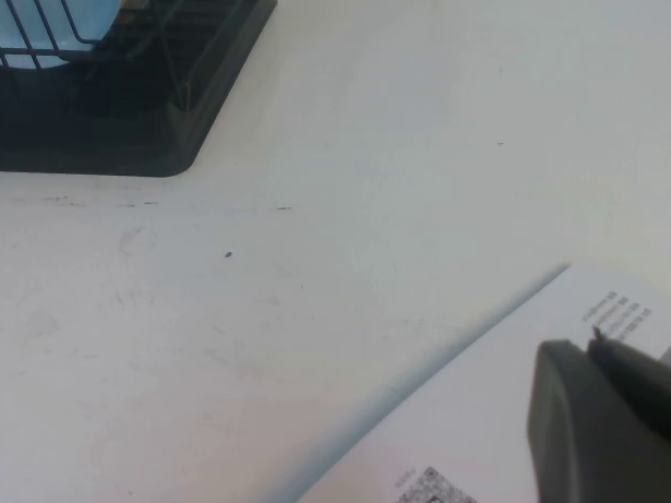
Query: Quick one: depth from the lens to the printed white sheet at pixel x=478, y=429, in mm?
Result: 253 millimeters
